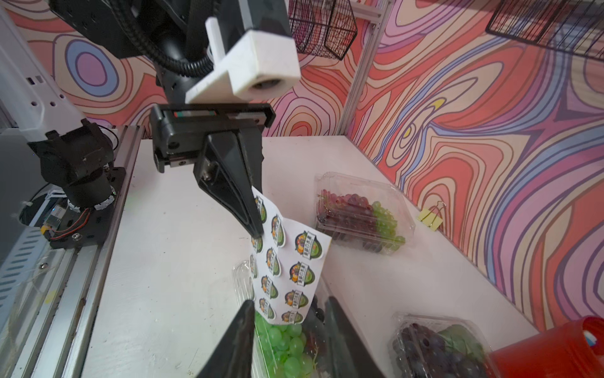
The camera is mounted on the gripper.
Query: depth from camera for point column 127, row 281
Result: Roughly 327 millimetres
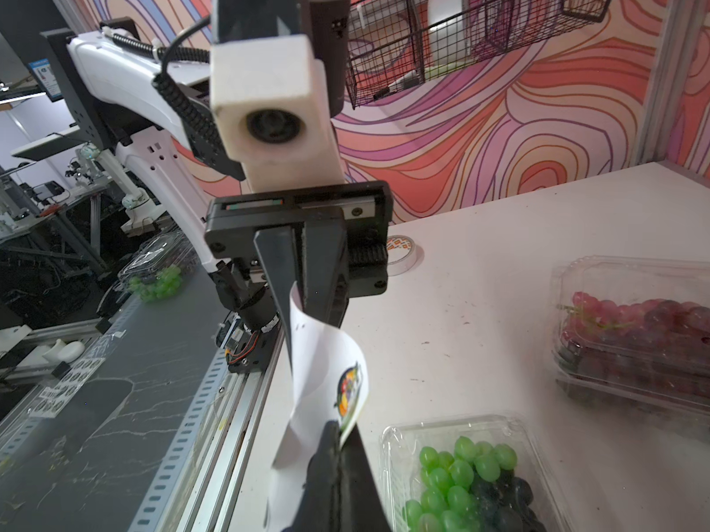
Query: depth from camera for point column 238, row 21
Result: Roughly 90 millimetres
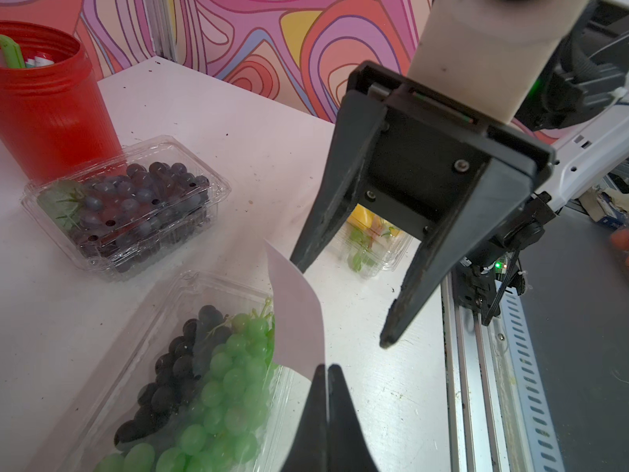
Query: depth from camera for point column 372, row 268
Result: Roughly 355 millimetres
